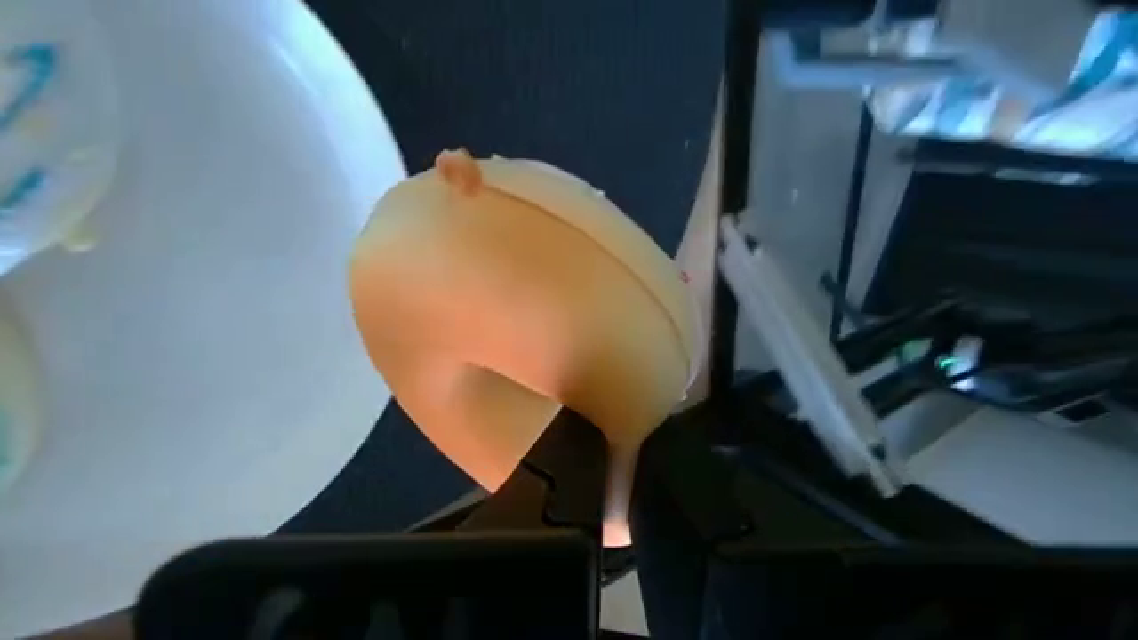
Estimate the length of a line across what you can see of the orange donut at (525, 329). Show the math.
Actual size: about 6.6 cm
Edge pixels: (354, 249), (682, 404)
Size in the image = sqrt((682 - 354)^2 + (404 - 249)^2) = 363 px
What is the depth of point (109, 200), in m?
0.159
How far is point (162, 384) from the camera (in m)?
0.179
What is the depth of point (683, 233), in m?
0.285
